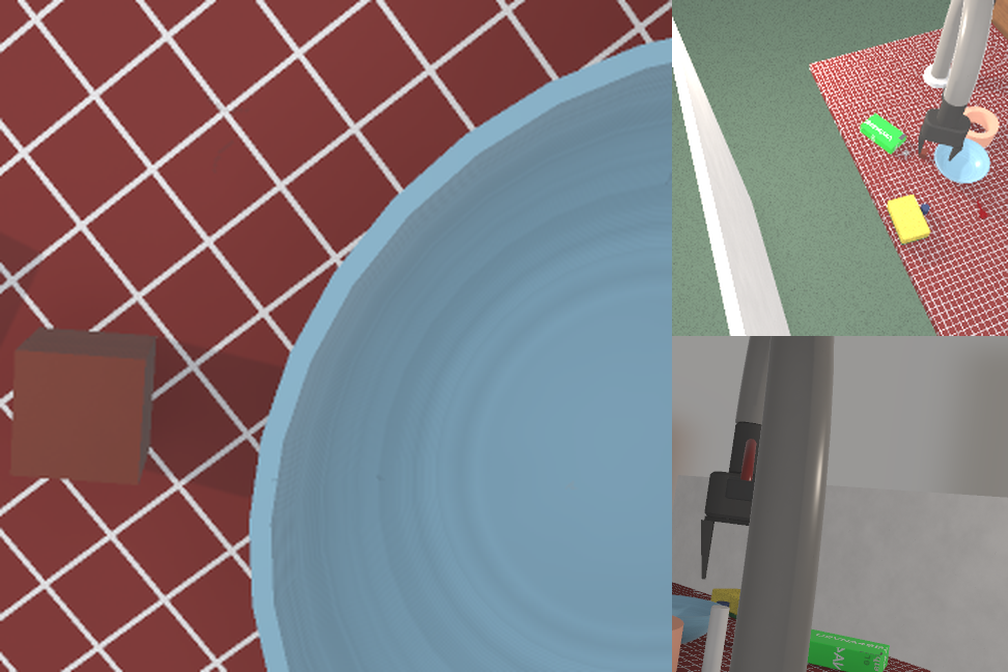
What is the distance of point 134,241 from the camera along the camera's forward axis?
18.1 cm

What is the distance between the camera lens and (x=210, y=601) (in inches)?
7.63

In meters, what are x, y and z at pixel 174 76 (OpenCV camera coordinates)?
(-0.027, -0.043, 0.177)

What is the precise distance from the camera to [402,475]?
182 millimetres

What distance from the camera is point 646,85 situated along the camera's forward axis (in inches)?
5.79

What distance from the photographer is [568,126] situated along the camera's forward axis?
15.1 centimetres

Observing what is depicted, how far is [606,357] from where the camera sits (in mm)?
187

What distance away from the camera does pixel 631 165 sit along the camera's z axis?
16.8cm

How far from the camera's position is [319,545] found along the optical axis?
0.165m

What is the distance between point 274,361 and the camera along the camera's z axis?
0.612ft

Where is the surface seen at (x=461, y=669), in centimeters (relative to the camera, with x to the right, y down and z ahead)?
(2.1, 5.7, 18.6)

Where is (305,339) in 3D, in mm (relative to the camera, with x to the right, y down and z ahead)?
(-4, 0, 144)
